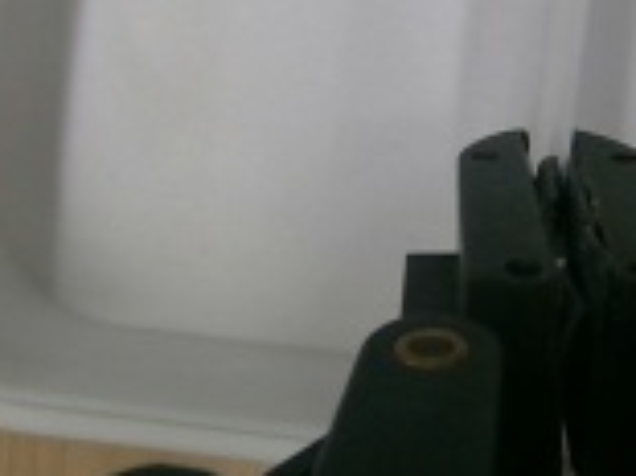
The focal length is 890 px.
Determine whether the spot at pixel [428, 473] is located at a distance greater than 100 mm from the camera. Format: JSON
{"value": false}
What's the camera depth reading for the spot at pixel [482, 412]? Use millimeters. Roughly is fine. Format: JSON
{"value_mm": 67}
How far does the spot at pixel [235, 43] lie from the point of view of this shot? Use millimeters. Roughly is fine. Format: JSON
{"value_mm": 192}
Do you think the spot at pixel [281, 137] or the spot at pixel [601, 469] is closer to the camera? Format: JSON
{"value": "spot at pixel [601, 469]"}
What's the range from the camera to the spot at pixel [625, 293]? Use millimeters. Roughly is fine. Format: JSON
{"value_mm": 77}
